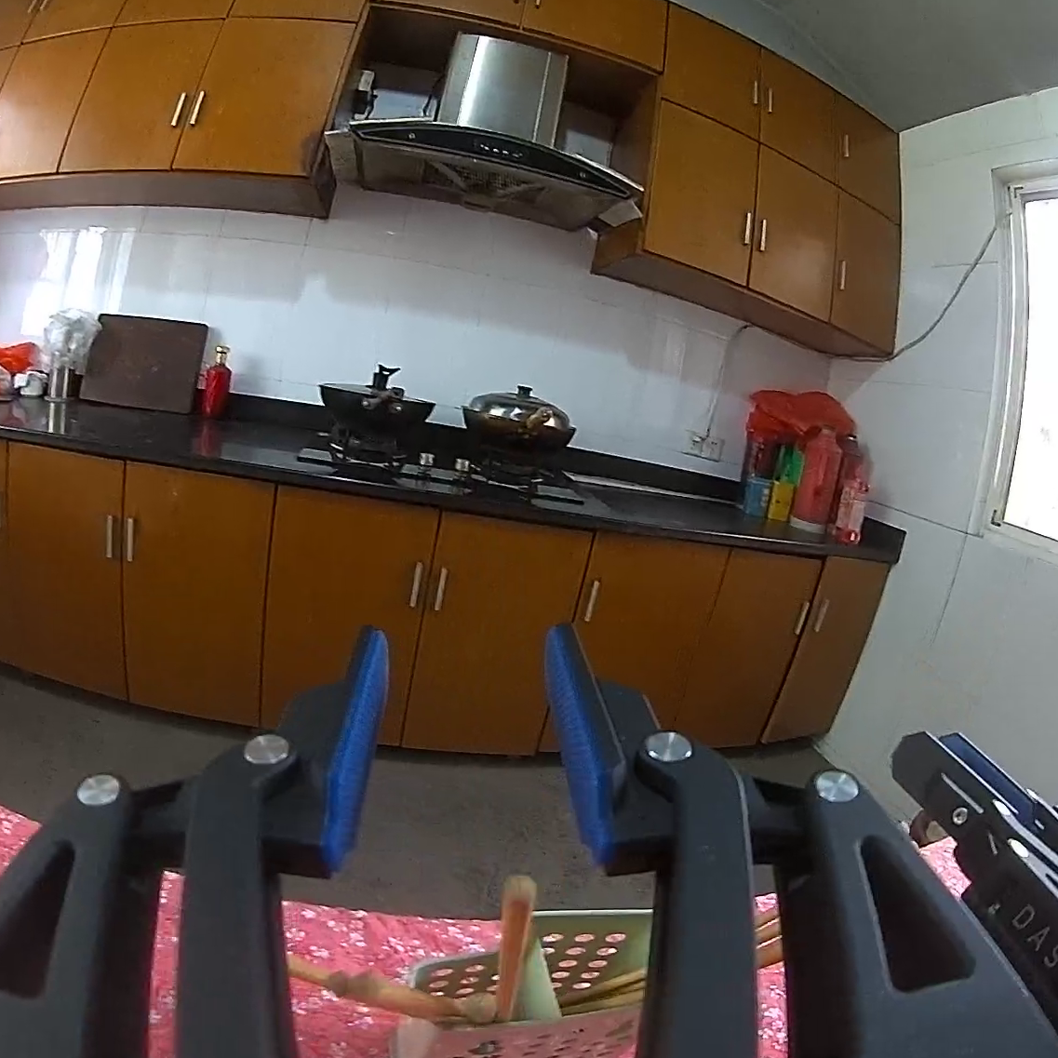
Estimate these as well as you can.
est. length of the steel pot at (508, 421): 26 centimetres
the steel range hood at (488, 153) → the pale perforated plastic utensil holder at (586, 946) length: 145 centimetres
